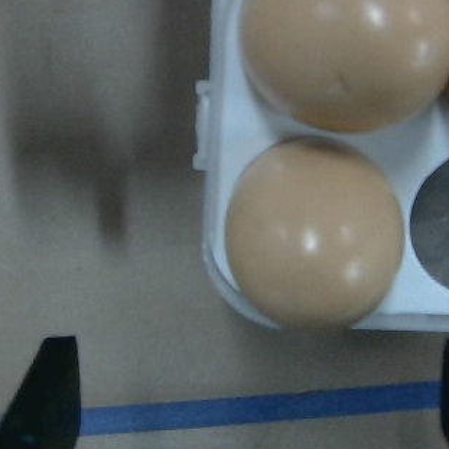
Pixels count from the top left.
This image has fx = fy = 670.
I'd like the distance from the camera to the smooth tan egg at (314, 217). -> About 13.9 centimetres.
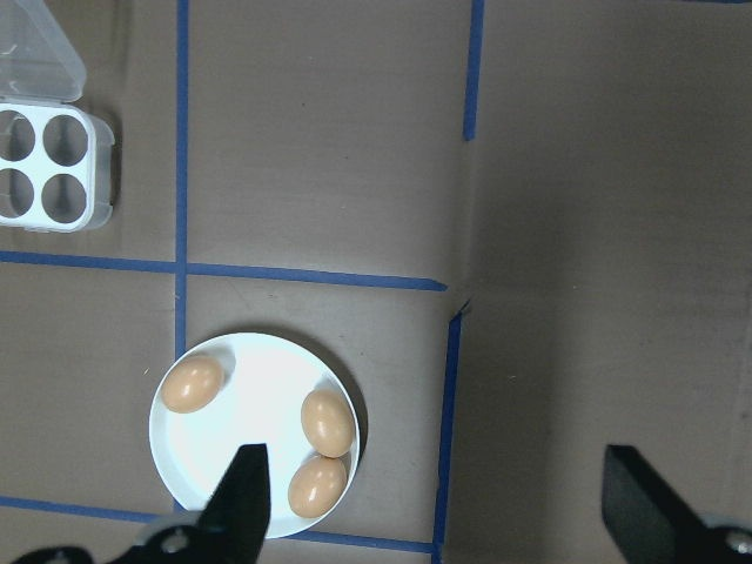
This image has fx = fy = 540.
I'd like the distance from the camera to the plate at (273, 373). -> About 46.9 centimetres.
